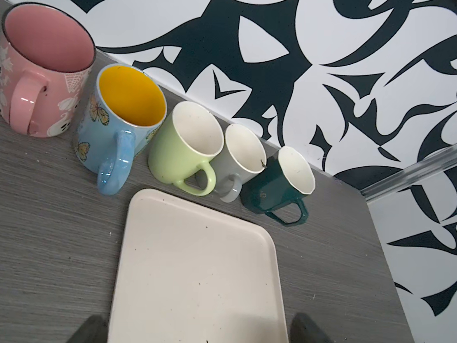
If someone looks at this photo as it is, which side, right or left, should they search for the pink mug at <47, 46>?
left
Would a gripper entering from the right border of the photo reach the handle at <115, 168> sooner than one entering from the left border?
no
